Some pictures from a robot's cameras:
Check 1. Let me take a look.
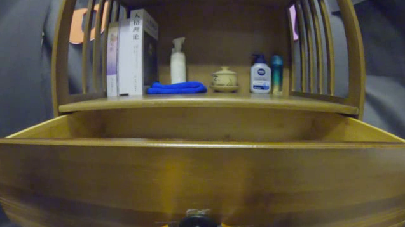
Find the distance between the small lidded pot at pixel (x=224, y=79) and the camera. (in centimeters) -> ~55.5 cm
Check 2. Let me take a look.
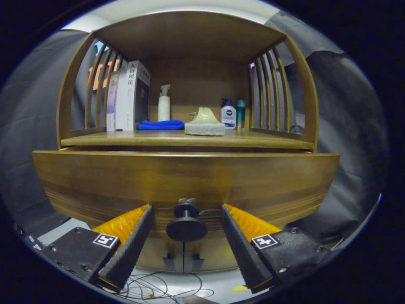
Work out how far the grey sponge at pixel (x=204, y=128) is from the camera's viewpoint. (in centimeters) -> ~22.2 cm
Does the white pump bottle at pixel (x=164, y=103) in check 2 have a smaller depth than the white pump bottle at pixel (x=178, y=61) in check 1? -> yes
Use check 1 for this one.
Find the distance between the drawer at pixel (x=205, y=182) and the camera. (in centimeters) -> ~12.6 cm
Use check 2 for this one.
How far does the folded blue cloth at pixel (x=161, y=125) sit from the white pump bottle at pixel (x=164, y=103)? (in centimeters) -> ~13.9 cm
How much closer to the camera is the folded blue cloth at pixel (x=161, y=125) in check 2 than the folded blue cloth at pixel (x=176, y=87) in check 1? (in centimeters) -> 12.2 cm
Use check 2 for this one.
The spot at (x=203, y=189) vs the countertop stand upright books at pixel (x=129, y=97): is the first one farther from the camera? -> no
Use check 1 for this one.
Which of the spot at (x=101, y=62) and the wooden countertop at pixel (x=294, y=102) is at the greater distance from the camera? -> the spot at (x=101, y=62)
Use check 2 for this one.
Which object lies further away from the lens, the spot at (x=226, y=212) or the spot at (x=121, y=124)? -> the spot at (x=121, y=124)
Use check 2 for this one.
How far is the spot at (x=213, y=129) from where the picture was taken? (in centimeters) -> ~22.4 cm
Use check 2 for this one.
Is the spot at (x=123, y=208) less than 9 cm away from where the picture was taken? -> no
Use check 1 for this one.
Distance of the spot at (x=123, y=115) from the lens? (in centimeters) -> ~39.2 cm
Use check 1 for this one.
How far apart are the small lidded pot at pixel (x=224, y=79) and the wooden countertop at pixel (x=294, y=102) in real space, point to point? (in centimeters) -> ~27.0 cm
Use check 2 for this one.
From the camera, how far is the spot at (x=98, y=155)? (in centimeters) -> ~11.9 cm
